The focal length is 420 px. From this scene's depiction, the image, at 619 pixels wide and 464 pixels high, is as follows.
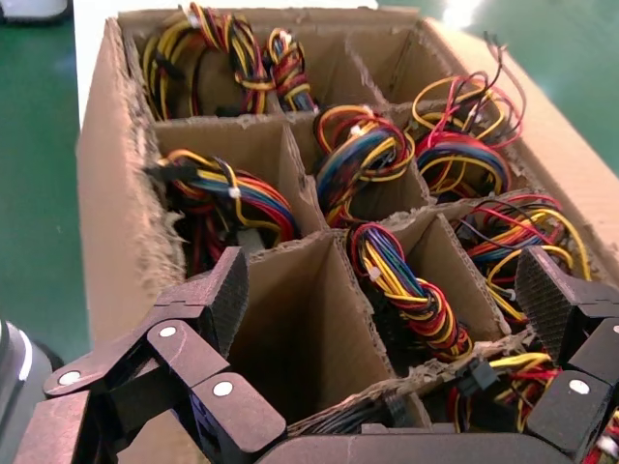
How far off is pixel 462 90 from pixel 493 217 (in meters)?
0.121

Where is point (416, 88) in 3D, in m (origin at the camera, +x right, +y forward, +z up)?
(0.100, 0.386, 0.134)

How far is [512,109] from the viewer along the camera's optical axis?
29.2 centimetres

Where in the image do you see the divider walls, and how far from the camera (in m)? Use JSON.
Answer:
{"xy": [359, 311], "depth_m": 0.219}

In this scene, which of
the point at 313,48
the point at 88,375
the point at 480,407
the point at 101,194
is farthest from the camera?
the point at 313,48

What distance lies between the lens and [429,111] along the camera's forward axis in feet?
1.054

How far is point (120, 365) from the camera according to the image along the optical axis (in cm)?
9.8

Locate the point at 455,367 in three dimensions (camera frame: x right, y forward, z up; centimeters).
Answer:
(7.3, 20.3, -6.8)

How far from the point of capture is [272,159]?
0.981ft

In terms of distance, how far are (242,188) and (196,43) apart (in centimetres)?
13.3

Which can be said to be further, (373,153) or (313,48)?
(313,48)

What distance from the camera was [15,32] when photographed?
4.708 ft

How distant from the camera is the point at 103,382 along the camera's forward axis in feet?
0.303

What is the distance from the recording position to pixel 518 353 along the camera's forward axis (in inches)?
8.18

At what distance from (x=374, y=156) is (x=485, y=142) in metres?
0.094

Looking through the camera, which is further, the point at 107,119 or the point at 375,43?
the point at 375,43

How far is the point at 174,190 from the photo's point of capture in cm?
25.4

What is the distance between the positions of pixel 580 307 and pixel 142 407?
0.111 m
